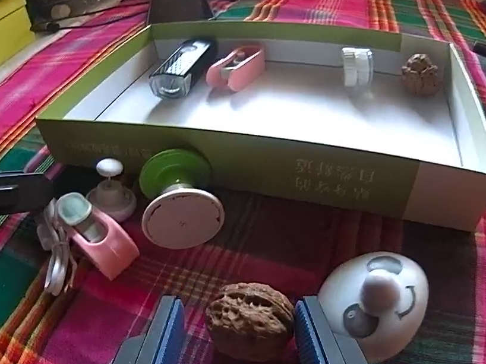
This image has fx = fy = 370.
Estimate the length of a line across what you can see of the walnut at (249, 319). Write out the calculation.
Physical size ≈ 2.6 cm
Edges: (249, 283), (249, 360)
Apparent size = 360 − 283 = 77 px
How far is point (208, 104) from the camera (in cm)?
23.3
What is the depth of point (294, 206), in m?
0.17
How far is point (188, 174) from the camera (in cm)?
15.9
